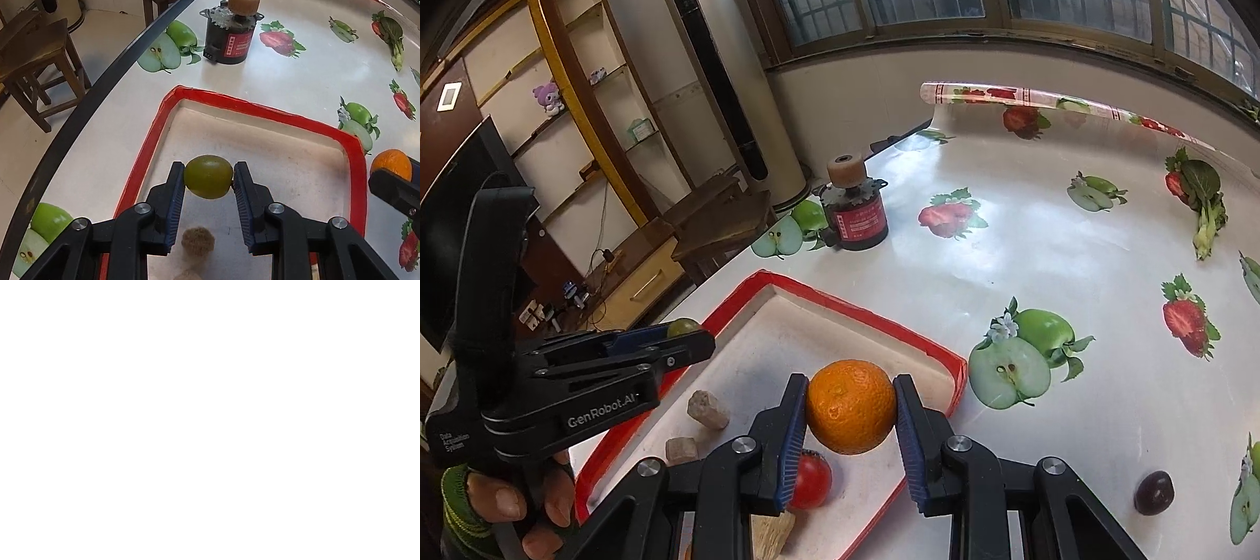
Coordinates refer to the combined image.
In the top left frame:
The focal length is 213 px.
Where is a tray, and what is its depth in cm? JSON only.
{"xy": [150, 135], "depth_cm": 16.7}
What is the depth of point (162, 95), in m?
0.22
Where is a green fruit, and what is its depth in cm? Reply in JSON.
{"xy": [208, 176], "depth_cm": 10.8}
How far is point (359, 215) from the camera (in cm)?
14.6
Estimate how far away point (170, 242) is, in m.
0.07
